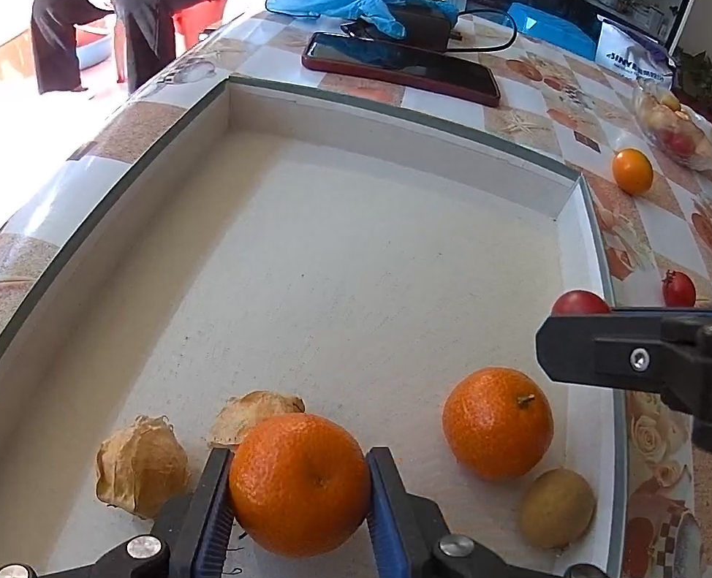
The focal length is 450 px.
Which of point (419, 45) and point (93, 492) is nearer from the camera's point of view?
point (93, 492)

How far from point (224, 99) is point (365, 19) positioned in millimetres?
222

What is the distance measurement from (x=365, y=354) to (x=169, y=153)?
13.2cm

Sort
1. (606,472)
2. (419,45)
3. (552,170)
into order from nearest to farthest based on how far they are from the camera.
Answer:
(606,472), (552,170), (419,45)

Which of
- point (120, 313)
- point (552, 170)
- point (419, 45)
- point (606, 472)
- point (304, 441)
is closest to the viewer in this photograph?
point (304, 441)

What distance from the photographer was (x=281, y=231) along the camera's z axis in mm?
201

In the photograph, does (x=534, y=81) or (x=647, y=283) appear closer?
(x=647, y=283)

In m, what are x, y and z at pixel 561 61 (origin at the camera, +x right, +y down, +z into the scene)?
(0.266, -0.292, 0.475)

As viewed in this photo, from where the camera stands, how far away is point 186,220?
19.8 cm

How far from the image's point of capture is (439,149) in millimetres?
238

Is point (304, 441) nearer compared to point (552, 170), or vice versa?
point (304, 441)

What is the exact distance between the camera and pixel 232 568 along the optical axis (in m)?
0.111

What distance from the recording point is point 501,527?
133mm

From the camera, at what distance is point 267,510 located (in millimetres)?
87

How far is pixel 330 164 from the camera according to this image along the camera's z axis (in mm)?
240

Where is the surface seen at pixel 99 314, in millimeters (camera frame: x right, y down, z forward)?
(-102, 8, 159)

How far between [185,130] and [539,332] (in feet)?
0.604

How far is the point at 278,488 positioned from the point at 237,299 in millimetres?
99

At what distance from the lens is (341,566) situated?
117mm

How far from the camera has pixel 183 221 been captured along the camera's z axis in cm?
19.8

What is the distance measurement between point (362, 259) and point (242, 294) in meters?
0.055

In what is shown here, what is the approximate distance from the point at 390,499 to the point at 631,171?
30.0 cm

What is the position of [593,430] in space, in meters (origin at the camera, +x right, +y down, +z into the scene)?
(0.089, 0.048, 0.143)
